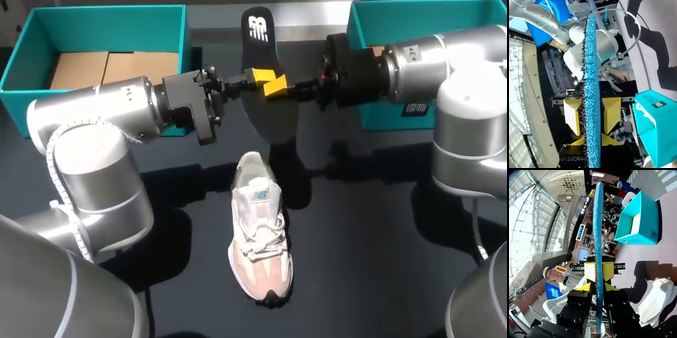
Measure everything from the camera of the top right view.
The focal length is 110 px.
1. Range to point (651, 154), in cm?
45.4
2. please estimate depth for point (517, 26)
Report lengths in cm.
246.9
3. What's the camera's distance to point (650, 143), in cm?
53.8
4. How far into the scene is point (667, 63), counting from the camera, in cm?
36.8
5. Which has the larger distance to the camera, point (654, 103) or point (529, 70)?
point (529, 70)
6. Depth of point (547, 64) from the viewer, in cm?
597.0
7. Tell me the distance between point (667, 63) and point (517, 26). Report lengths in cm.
373.7
